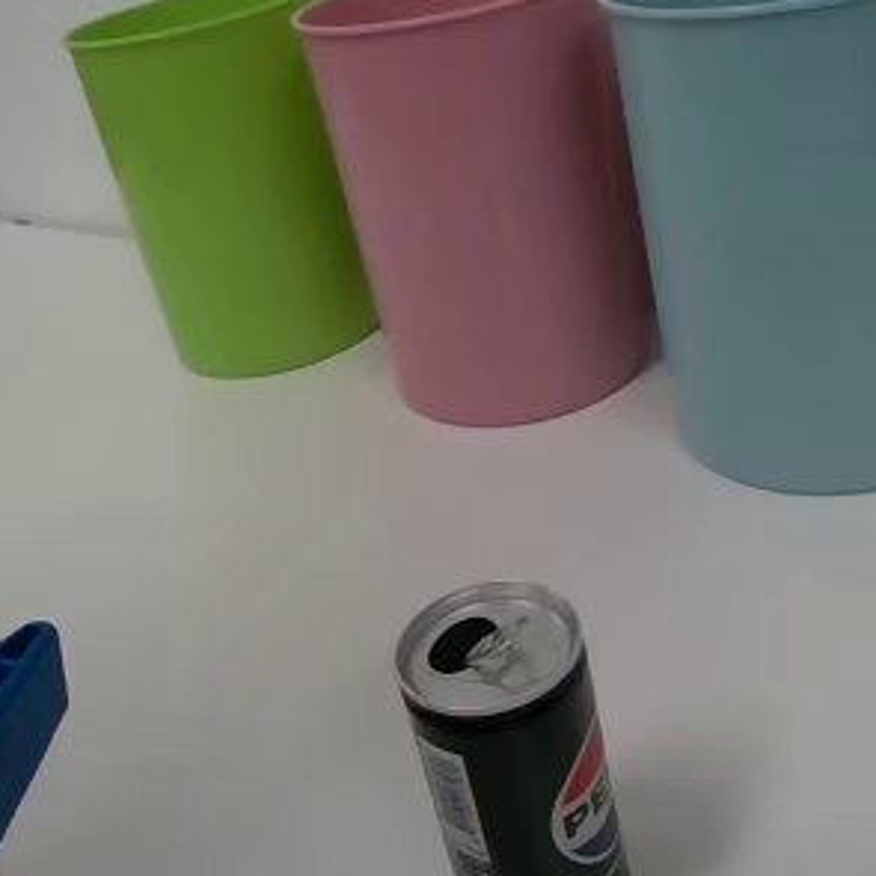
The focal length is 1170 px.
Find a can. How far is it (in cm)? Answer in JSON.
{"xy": [518, 773], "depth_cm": 30.6}
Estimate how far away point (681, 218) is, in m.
0.49
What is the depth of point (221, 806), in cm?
41.8
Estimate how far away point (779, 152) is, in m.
0.45
